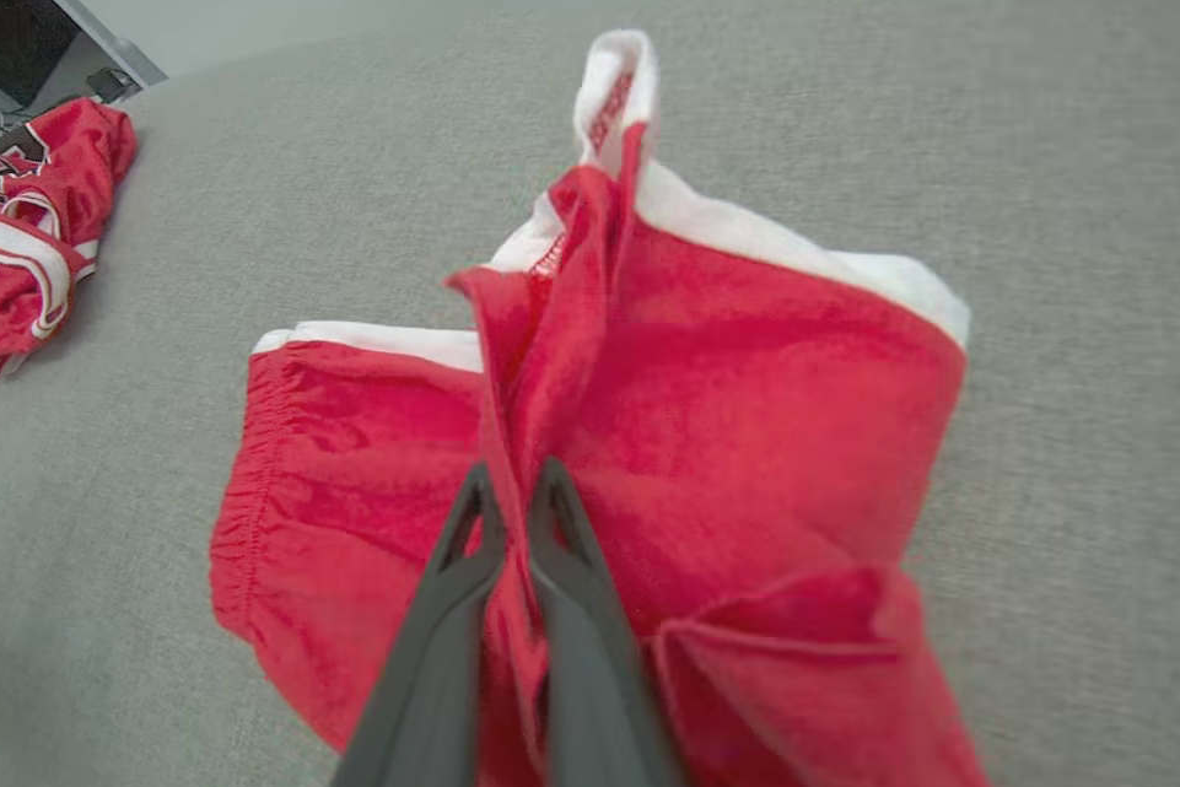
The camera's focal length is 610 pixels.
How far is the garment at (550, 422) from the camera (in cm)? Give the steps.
Physical span ~ 18.5 cm
Opposite edges: (244, 422), (946, 422)
Span in the image = 946 - 244 = 702 px
Distance = focal length * physical span / span in the image = 610 * 18.5 / 702 = 16.1 cm
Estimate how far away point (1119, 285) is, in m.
0.154
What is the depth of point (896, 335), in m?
0.139
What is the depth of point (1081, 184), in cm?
16.9
